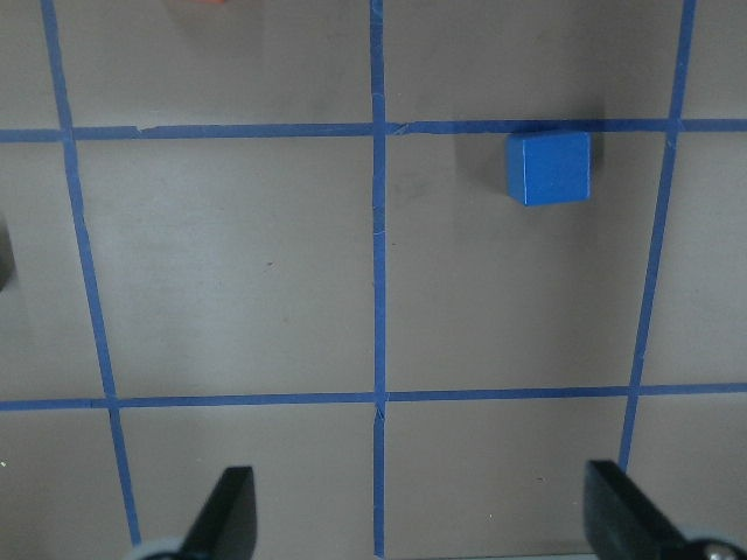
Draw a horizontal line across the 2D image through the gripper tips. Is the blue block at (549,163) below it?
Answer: No.
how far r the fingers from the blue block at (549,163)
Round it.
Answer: About 0.29 metres.
